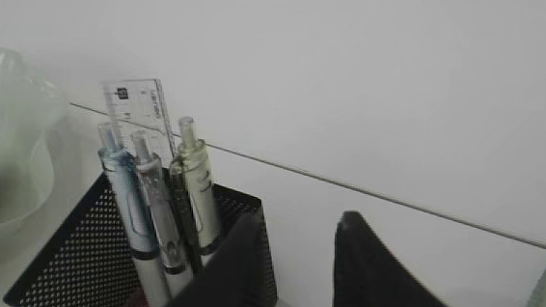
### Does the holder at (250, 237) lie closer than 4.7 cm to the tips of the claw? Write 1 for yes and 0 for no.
1

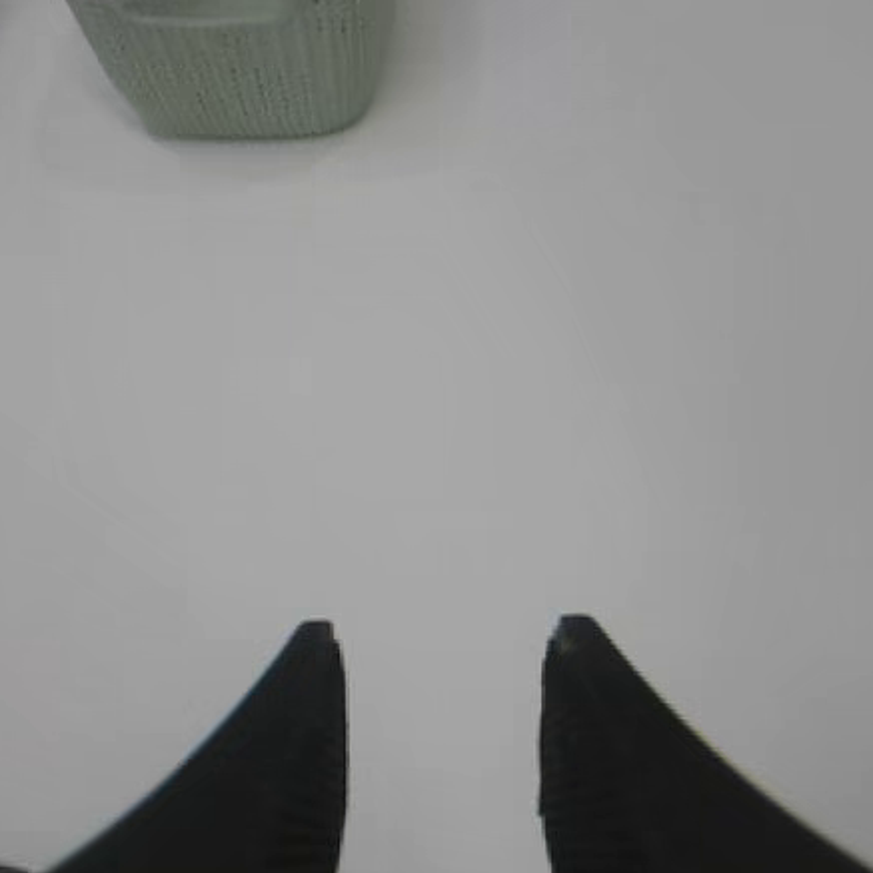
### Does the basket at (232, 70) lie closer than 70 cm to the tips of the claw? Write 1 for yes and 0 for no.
1

